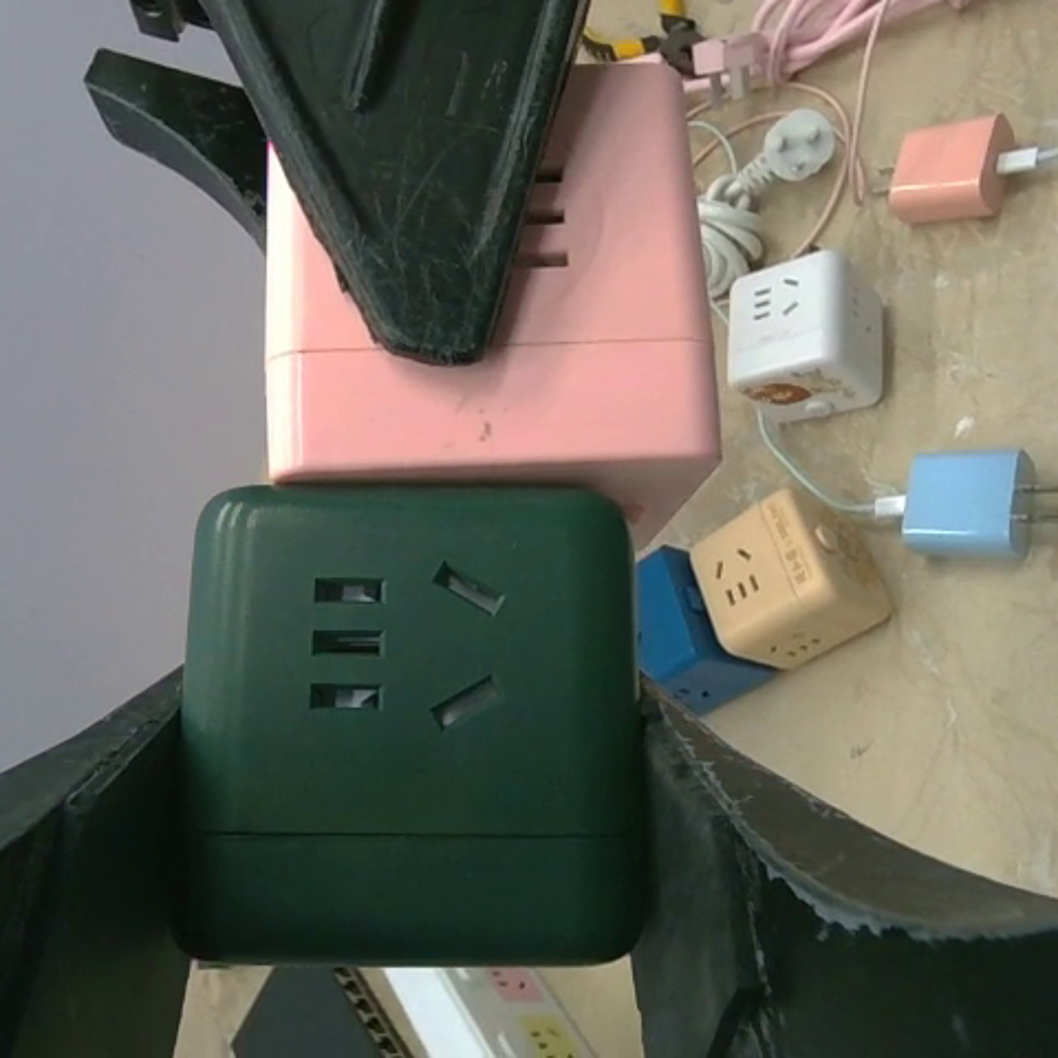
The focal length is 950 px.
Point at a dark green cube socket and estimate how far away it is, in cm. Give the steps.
Location: (413, 772)
Opposite edges: (413, 488), (413, 964)
Size in the image = 964 - 488 = 476 px
Real size ≈ 5.4 cm
Distance from the camera = focal length · real size / size in the image = 950 · 5.4 / 476 = 10.8 cm
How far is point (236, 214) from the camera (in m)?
0.199
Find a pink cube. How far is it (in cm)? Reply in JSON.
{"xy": [583, 406], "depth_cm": 11.8}
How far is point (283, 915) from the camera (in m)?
0.104
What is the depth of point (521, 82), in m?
0.118
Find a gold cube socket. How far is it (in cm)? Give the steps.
Location: (790, 583)
Opposite edges: (748, 510), (824, 654)
Size in the image = √((824 - 748)² + (654 - 510)²) = 163 px
Real size ≈ 7.3 cm
Distance from the camera = focal length · real size / size in the image = 950 · 7.3 / 163 = 42.5 cm
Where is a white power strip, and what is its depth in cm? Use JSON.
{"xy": [486, 1012], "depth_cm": 42.9}
